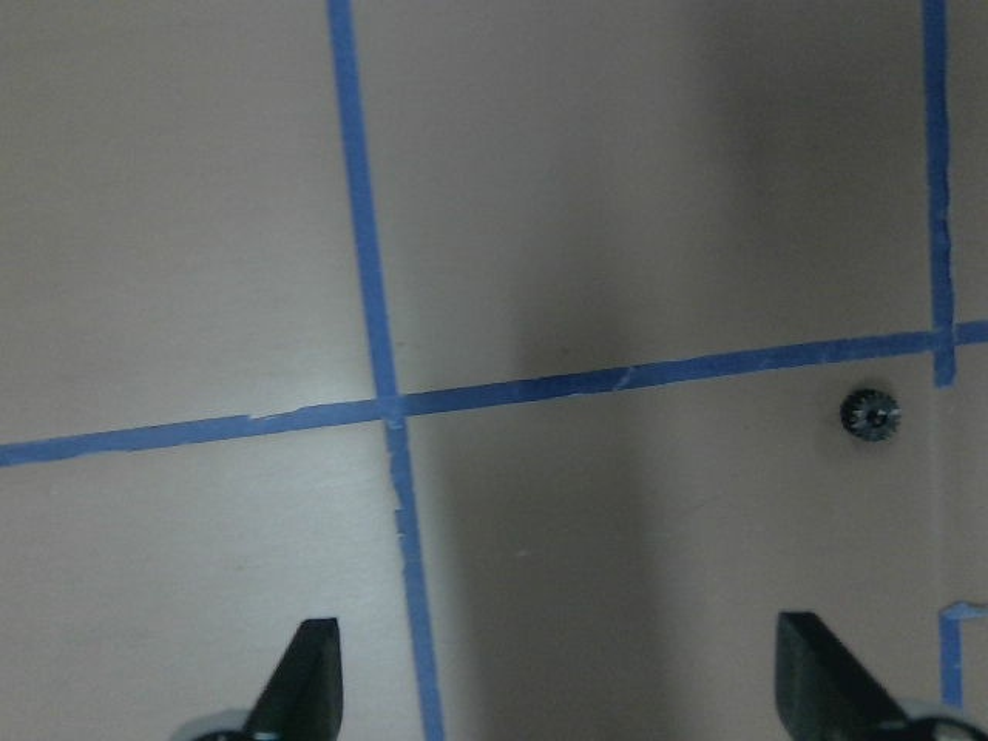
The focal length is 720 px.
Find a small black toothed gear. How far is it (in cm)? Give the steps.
Position in the image: (869, 412)
Edge pixels: (842, 405), (897, 424)
Span in the image = √((897 − 842)² + (424 − 405)²) = 58 px
Real span ≈ 2.6 cm
Depth = focal length × real span / span in the image = 720 × 2.6 / 58 = 32.3 cm
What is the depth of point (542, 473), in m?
0.322
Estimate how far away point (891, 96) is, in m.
0.299
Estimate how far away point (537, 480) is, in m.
0.322
